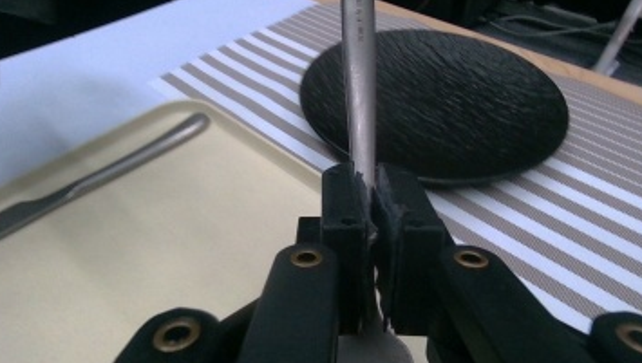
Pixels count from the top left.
Need depth of the plain silver metal utensil handle at <358, 67> from the camera. Use a full sentence. -> The plain silver metal utensil handle at <358, 67> is at a depth of 96 millimeters.
From this vantage point, how far off is the surface at <574, 313>? Use a full sentence. -> The estimated depth of the surface at <574, 313> from the camera is 208 millimeters.
Distance of the surface at <114, 206> from the lens? Use a full sentence. -> The distance between the camera and the surface at <114, 206> comes out to 260 millimeters.
Which is closer to the camera if you compare the surface at <516, 35> and the surface at <360, 74>? Use a full sentence. -> Depth-wise, of the surface at <516, 35> and the surface at <360, 74>, the nearer is the surface at <360, 74>.
